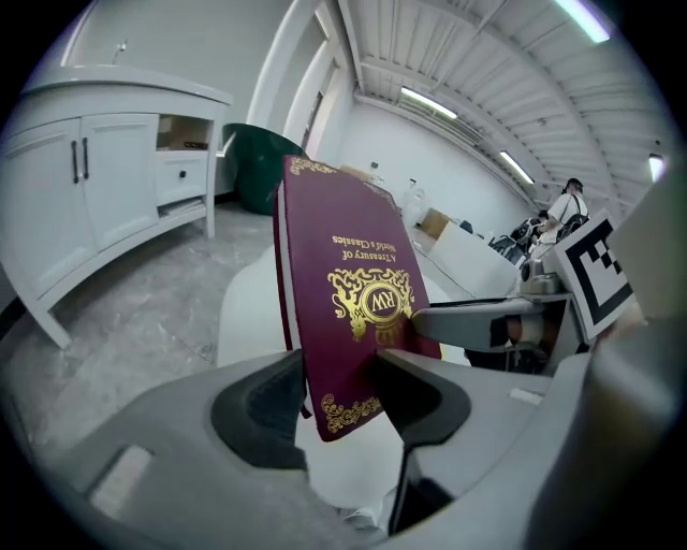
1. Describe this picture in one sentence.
Through a fisheye lens, a gripper holds a maroon book with gold decoration in a bright room with a white cabinet on the left and a person in the background on the right.
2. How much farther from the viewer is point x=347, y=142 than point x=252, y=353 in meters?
3.08
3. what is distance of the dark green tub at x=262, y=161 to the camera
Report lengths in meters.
0.91
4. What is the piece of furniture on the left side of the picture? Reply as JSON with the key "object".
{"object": "white cabinet"}
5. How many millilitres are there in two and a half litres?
2,500 millilitres
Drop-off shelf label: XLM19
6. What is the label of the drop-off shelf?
The drop-off shelf is labelled XLM19.
